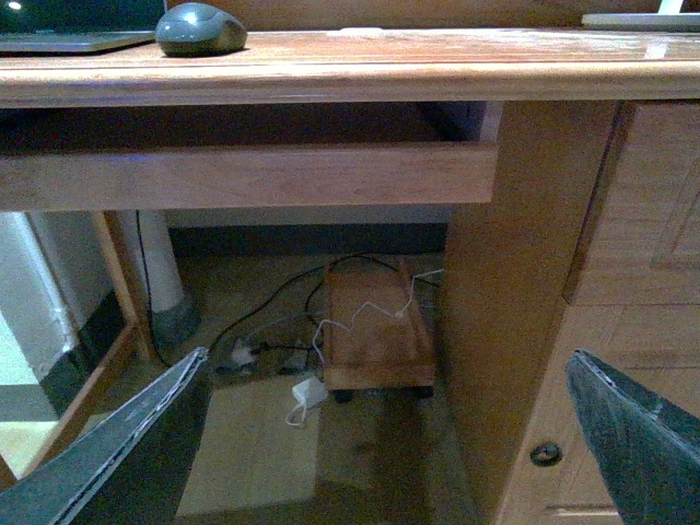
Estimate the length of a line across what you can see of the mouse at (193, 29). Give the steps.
Physical span ≈ 7.8 cm
Edge pixels: (155, 29), (244, 29)
Apparent span = 244 - 155 = 89 px
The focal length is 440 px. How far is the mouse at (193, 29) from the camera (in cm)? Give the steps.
Depth = focal length * physical span / apparent span = 440 * 7.8 / 89 = 38.6 cm
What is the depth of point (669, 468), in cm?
7.3
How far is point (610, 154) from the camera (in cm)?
35.7
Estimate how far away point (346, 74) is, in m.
0.31
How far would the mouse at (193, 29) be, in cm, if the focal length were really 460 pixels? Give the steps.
Depth = focal length * physical span / apparent span = 460 * 7.8 / 89 = 40.3 cm
